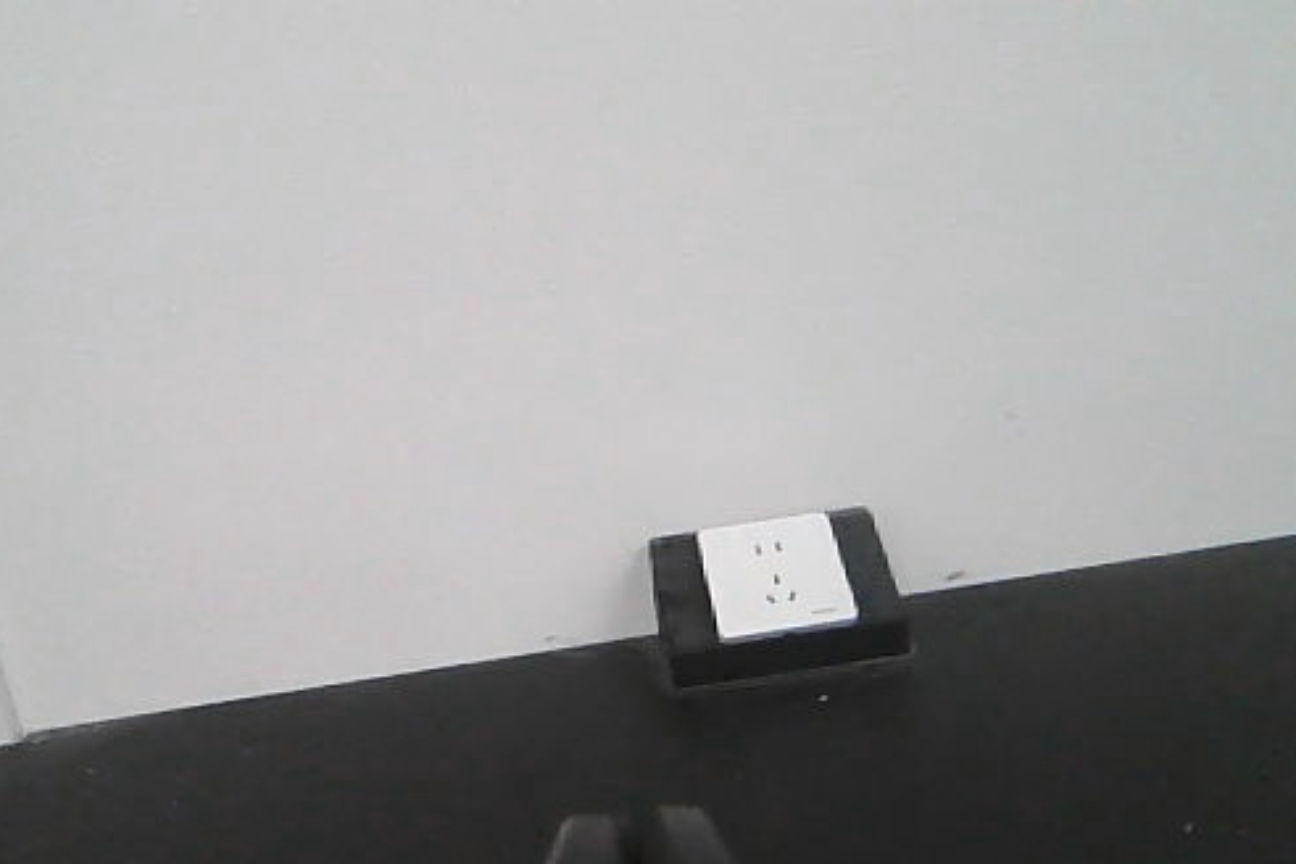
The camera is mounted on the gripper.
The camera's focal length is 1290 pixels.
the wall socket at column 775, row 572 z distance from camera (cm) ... 79.7
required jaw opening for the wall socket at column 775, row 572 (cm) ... 8.4
